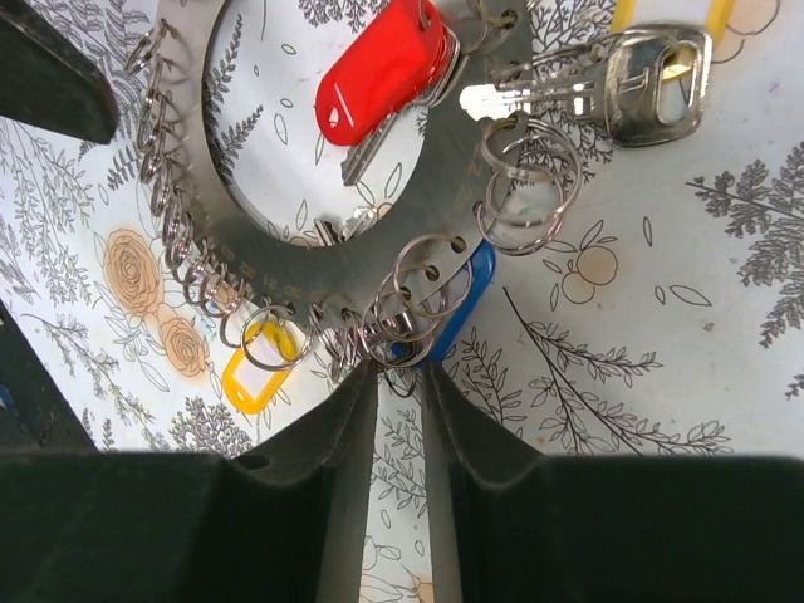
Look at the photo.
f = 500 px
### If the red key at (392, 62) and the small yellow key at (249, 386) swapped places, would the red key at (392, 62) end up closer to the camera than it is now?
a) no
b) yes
a)

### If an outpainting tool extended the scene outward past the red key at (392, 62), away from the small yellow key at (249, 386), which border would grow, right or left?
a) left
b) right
b)

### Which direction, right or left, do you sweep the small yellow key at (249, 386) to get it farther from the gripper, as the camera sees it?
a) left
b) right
a)

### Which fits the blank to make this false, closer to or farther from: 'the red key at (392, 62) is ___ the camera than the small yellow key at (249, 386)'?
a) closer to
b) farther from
b)

